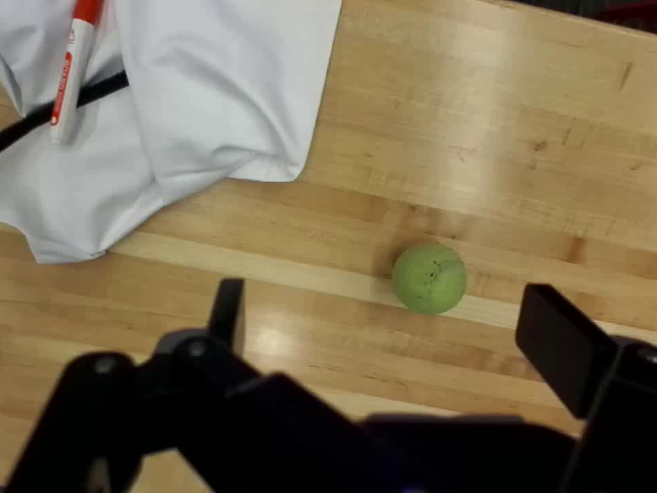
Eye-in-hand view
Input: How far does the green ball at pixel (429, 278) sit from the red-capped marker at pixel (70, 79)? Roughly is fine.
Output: 34 cm
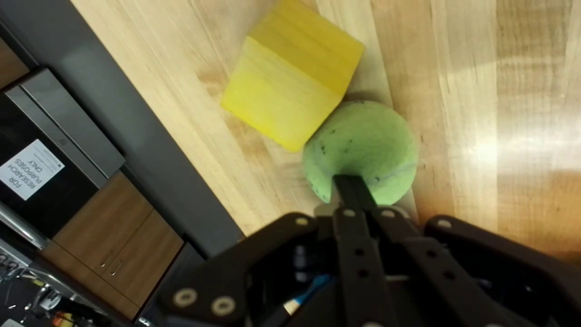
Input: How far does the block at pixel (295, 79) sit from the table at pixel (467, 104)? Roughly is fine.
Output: 10 cm
